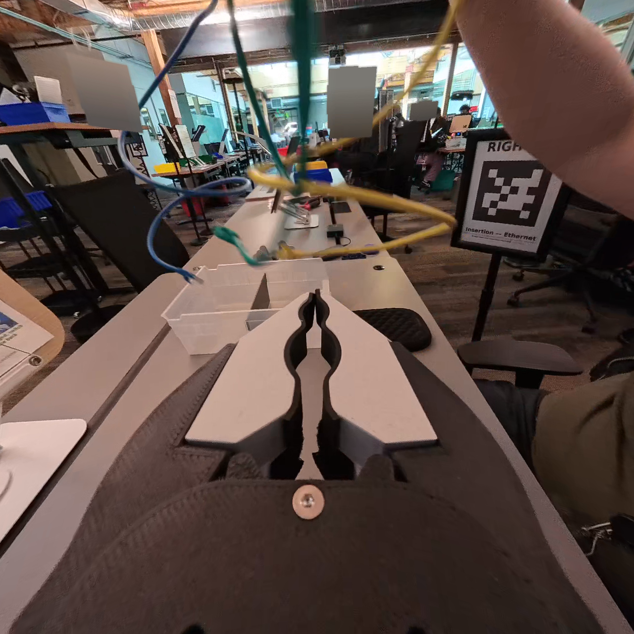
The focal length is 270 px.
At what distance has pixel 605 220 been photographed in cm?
129.5

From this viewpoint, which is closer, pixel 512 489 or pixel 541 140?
pixel 512 489

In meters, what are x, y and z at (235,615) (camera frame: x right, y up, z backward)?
(-0.012, -0.043, -0.038)

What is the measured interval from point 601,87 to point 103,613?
1.297 ft

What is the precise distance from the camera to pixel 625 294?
1.638 metres

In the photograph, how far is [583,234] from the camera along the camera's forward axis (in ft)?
4.585

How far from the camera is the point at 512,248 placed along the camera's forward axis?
73.8 centimetres

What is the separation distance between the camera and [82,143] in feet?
6.188

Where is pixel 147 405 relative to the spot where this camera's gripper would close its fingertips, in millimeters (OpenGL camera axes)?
(-271, -156, -273)

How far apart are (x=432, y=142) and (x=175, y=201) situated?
173.62 inches

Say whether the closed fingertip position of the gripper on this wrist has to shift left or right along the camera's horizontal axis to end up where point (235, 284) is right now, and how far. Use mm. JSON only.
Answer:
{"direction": "left", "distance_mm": 197}

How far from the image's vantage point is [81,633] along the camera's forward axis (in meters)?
0.037

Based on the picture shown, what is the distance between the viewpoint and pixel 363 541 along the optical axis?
0.045 m

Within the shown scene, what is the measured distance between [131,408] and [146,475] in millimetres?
462

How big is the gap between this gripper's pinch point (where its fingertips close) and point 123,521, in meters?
0.121

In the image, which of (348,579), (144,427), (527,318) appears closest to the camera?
(348,579)

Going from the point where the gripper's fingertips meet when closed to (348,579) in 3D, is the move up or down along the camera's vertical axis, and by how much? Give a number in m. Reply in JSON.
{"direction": "down", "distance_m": 0.055}

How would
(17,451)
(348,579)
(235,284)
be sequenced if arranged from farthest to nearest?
(235,284), (17,451), (348,579)

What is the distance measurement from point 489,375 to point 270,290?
4.044ft

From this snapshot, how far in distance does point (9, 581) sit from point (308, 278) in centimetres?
58.6

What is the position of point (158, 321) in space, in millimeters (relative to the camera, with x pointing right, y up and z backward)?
(-374, -11, -629)

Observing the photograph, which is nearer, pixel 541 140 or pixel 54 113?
pixel 541 140

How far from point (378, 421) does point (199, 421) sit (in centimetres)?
4.6

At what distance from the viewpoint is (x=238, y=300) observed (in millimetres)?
665

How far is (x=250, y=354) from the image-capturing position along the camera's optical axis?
9.1 centimetres

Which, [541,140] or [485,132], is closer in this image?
[541,140]

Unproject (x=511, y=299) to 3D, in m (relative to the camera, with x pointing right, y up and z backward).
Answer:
(1.290, 0.113, -1.763)
